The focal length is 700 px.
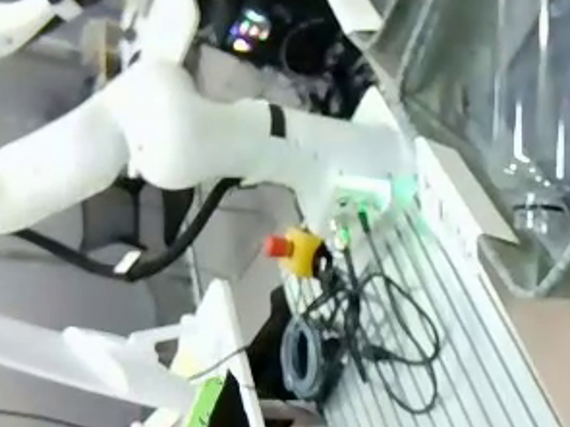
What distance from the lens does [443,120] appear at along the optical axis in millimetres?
618

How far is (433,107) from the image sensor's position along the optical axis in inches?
24.55

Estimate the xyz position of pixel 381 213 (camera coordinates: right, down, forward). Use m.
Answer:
(0.132, 0.000, 0.960)

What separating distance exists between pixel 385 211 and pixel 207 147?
26.6 cm

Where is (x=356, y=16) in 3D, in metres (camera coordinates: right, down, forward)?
(0.073, -0.214, 0.739)

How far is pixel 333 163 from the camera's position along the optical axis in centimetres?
97.1

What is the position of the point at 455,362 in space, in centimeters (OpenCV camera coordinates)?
(18.7, 16.8, 75.7)

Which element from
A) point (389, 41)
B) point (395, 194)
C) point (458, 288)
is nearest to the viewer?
point (389, 41)

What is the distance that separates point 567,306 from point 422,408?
325mm

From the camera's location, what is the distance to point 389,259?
3.017ft

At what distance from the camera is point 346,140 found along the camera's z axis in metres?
0.97

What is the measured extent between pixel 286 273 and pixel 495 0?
0.67 meters

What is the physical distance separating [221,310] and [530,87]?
732 millimetres

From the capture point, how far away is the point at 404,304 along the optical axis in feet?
2.87

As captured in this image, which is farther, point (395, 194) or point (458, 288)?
point (395, 194)

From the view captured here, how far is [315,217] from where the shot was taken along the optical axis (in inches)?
40.34

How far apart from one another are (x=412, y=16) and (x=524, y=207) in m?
0.23

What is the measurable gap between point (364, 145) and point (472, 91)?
1.199 feet

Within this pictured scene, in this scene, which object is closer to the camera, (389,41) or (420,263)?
(389,41)

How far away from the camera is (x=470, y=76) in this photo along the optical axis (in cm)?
60.9

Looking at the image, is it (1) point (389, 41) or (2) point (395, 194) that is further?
(2) point (395, 194)

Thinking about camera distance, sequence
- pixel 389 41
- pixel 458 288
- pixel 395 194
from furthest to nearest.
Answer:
1. pixel 395 194
2. pixel 458 288
3. pixel 389 41

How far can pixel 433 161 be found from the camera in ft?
1.85
